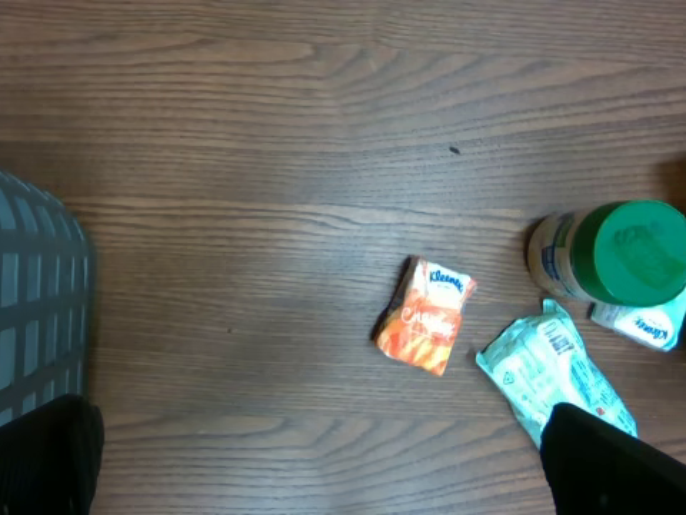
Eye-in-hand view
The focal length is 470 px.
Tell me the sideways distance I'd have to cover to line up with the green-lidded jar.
Close to 18 centimetres right.
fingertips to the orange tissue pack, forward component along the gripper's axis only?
Approximately 20 centimetres.
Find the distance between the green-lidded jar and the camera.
28 centimetres from the camera.
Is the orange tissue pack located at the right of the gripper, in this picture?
Yes.
